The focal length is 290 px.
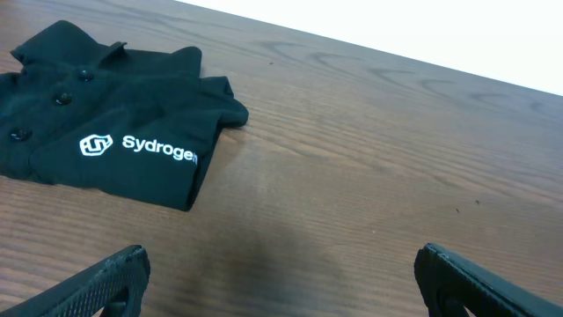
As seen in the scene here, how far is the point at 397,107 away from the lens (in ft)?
1.438

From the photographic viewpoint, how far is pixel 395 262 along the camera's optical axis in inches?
10.04

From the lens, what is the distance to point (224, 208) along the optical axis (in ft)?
0.839

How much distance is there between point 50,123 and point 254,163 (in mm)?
175

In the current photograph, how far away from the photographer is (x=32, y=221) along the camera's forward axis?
213 millimetres

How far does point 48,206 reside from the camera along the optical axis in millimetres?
223

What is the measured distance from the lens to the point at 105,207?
232 mm

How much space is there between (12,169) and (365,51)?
545mm

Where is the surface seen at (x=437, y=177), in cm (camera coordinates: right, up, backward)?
(18.8, -2.3, -34.7)

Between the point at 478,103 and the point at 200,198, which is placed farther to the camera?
the point at 478,103

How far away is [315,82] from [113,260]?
398 millimetres

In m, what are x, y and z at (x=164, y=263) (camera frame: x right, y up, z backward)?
(-0.090, -0.079, -0.213)

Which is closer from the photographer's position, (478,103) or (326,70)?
(326,70)

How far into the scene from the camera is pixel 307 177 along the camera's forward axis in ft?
0.991

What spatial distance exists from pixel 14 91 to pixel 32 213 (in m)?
0.126

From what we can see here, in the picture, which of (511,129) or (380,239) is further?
(511,129)

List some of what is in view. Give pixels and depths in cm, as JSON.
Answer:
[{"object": "shirt", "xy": [105, 114], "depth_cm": 24.5}]

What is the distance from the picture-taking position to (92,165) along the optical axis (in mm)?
217
